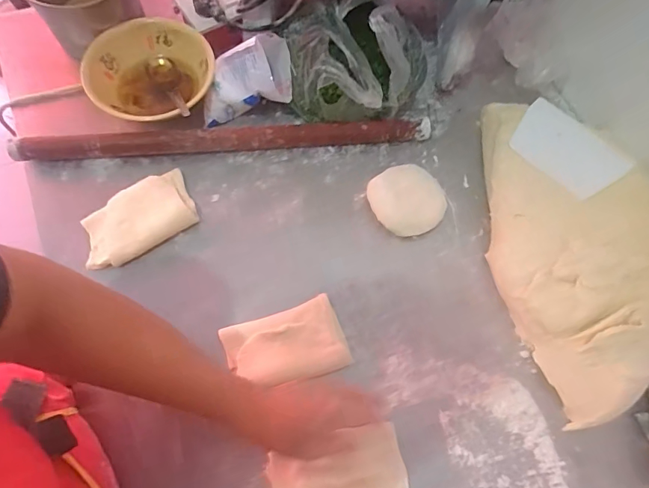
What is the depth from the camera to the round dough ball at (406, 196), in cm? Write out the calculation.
Edges: (367, 201), (447, 201)
True size across the view: about 10.7 cm
Apparent size = 447 - 367 = 80 px
Focal length: about 420 px
Distance = focal length * true size / apparent size = 420 * 10.7 / 80 = 56.2 cm
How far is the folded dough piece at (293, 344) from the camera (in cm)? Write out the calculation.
Edges: (228, 366), (341, 326)
True size across the view: about 14.3 cm
Apparent size = sqrt((341 - 228)^2 + (366 - 326)^2) = 120 px
Distance = focal length * true size / apparent size = 420 * 14.3 / 120 = 50.0 cm
